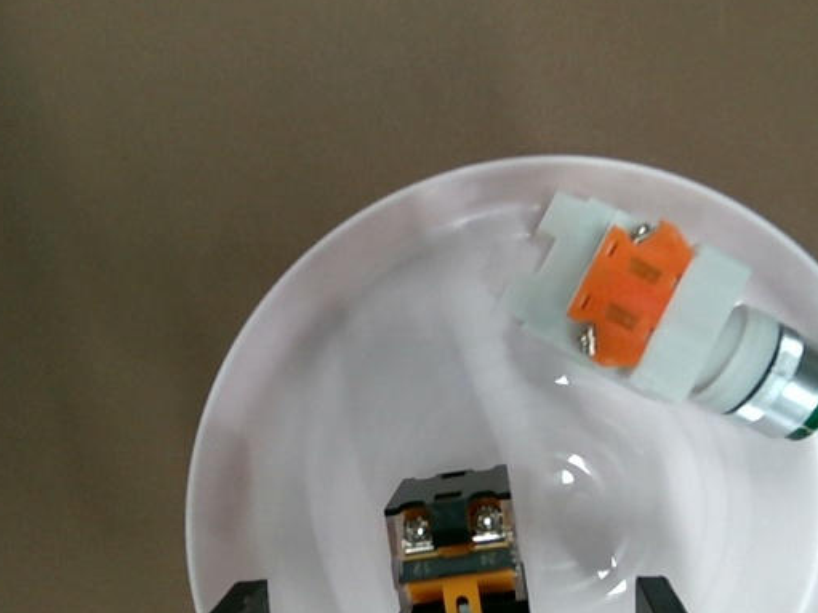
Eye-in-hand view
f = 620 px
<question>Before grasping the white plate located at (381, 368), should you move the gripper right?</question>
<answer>nope</answer>
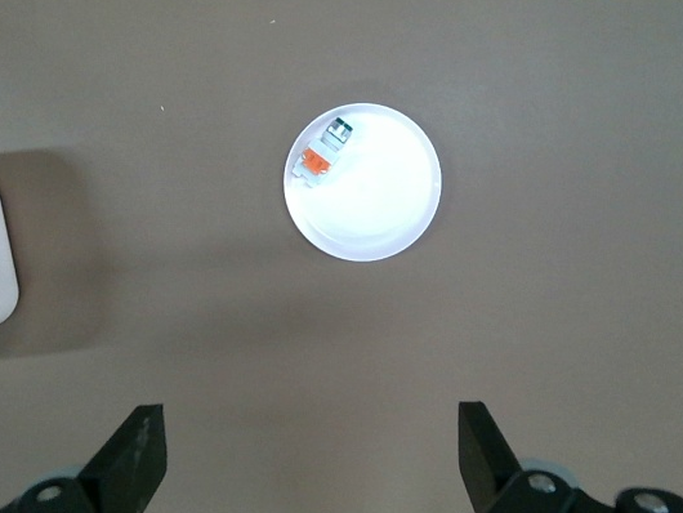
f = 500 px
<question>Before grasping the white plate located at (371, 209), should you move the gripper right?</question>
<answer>yep</answer>
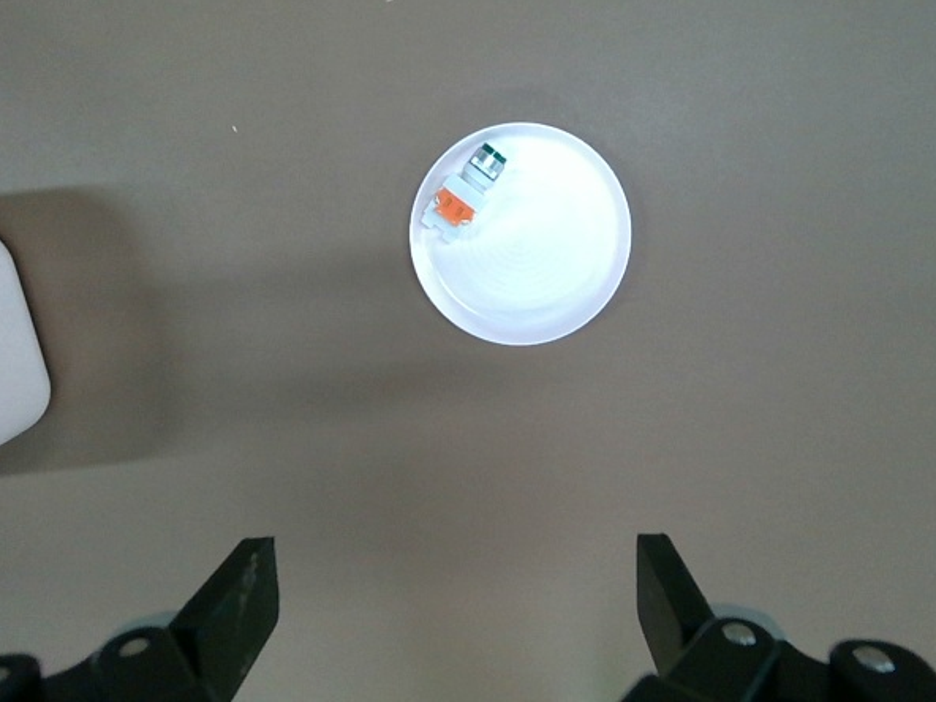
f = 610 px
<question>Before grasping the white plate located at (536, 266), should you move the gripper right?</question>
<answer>yep</answer>
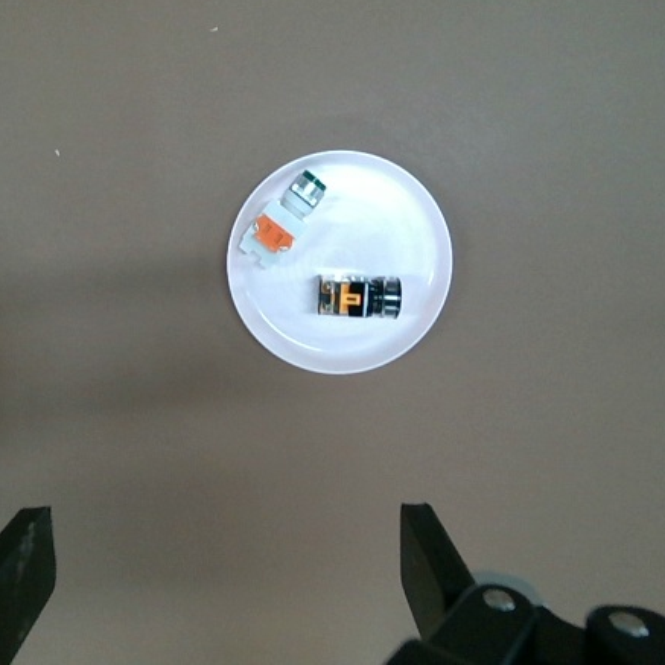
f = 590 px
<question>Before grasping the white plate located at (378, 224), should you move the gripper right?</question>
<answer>yep</answer>
